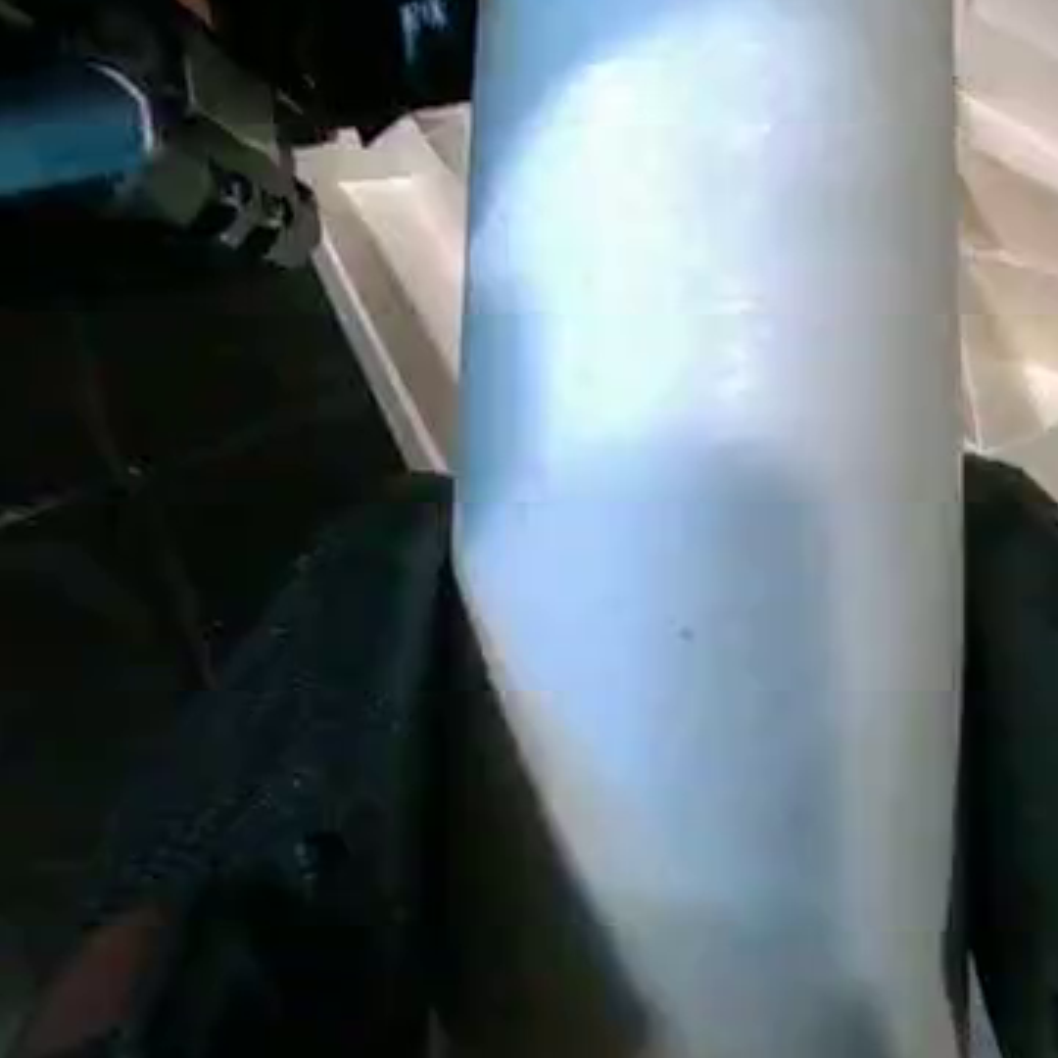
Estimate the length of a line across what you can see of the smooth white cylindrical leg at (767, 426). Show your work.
Physical size ≈ 3.6 cm
Edge pixels: (462, 426), (956, 426)
Apparent size = 956 - 462 = 494 px
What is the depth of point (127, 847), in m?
0.06
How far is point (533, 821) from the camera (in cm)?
7.7
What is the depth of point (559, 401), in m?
0.08
